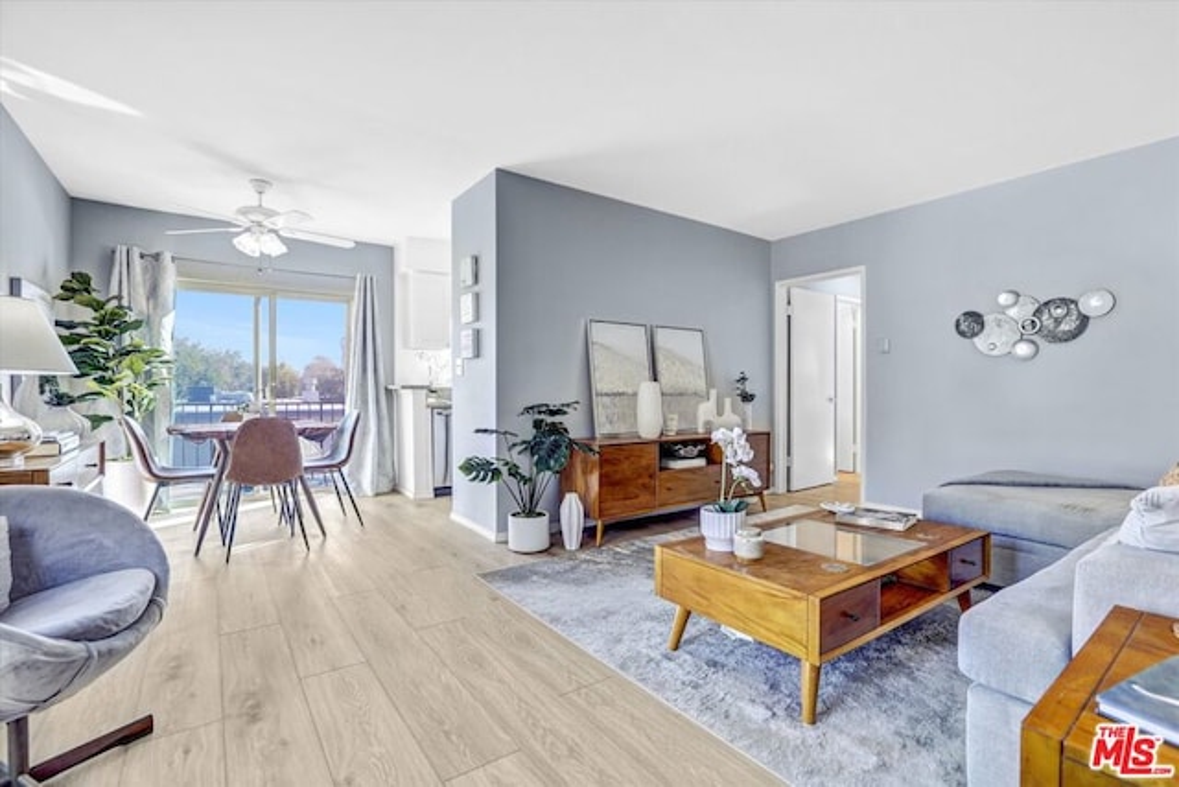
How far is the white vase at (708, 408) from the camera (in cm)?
468.2
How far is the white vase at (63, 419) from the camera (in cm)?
372.1
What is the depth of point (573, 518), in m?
3.643
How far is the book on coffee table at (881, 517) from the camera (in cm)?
259.7
